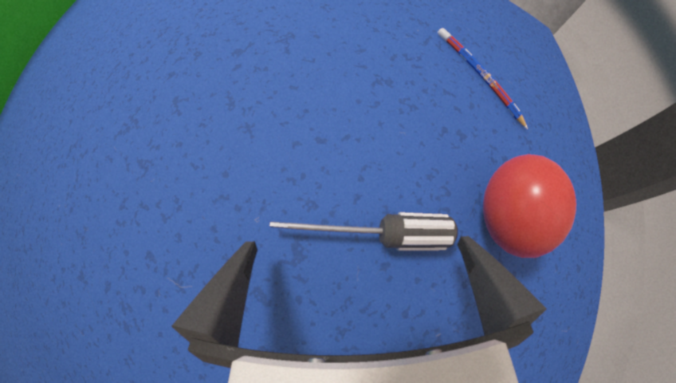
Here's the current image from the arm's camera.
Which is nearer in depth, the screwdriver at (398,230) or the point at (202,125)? The closer one is the screwdriver at (398,230).
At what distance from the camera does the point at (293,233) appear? Around 0.138 m.
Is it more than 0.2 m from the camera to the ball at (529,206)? no
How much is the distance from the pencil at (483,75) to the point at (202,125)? Somewhere around 0.245 m.
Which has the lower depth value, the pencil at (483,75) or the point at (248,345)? Should be the point at (248,345).
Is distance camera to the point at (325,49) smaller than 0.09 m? no
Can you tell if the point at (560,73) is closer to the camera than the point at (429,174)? no
